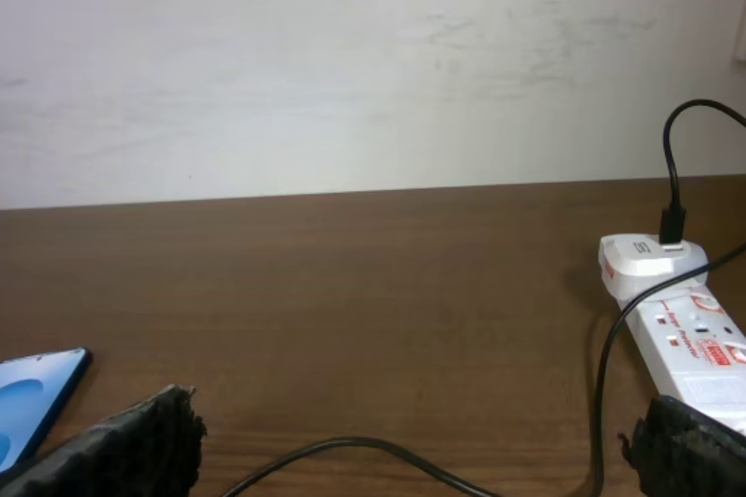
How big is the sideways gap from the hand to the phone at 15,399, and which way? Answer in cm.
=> left by 29.5 centimetres
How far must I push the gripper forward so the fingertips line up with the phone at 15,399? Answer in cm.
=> 18.5 centimetres
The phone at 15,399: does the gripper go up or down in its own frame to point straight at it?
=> down
